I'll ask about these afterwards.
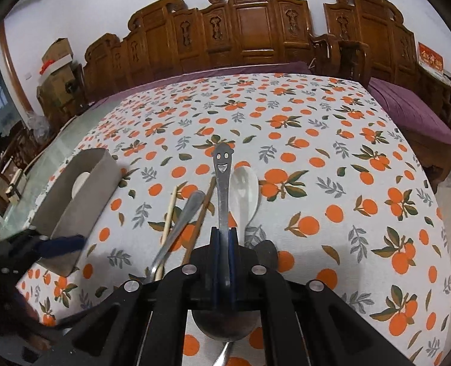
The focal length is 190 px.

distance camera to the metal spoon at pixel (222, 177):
154 millimetres
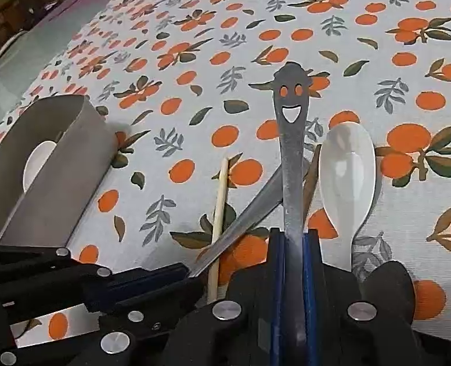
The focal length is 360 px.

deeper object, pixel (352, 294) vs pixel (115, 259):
Pixel (115, 259)
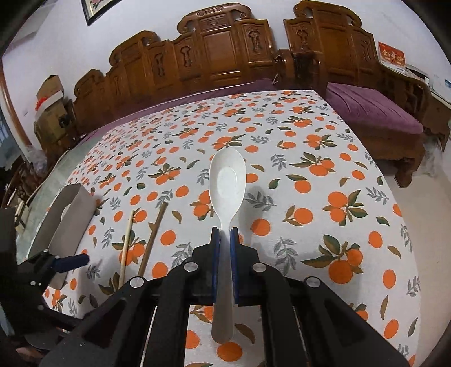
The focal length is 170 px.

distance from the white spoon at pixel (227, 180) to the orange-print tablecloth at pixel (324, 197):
125 millimetres
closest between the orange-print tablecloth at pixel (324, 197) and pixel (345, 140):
The orange-print tablecloth at pixel (324, 197)
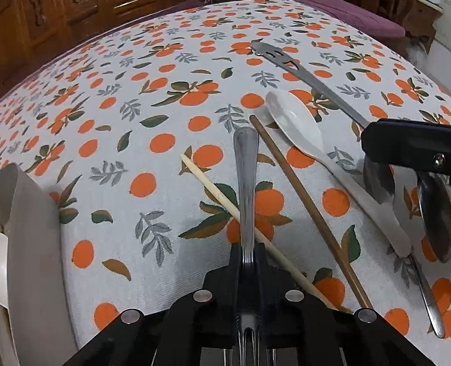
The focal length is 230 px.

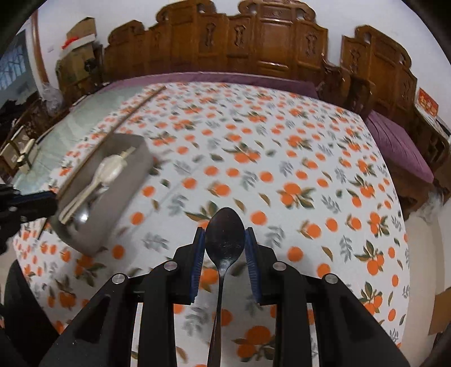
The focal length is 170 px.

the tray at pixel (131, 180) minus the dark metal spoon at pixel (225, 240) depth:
124 millimetres
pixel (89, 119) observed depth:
485 millimetres
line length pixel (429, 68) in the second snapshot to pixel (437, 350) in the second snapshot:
224 millimetres
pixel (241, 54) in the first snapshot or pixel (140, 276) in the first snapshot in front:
Pixel (140, 276) in the first snapshot
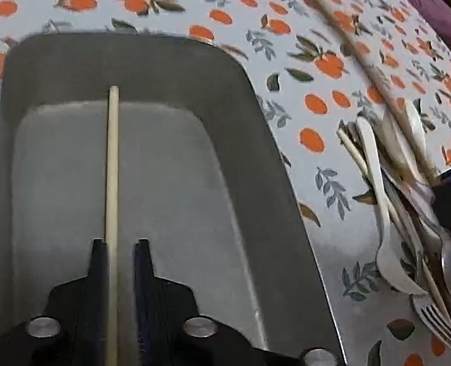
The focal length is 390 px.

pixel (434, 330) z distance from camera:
232 millimetres
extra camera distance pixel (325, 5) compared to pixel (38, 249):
257 millimetres
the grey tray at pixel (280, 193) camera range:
178 millimetres
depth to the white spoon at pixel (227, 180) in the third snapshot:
148 millimetres
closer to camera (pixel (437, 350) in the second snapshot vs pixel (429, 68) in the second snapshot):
Pixel (437, 350) in the second snapshot
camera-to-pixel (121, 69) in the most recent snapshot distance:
201 millimetres
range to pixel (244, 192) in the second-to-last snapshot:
249 millimetres
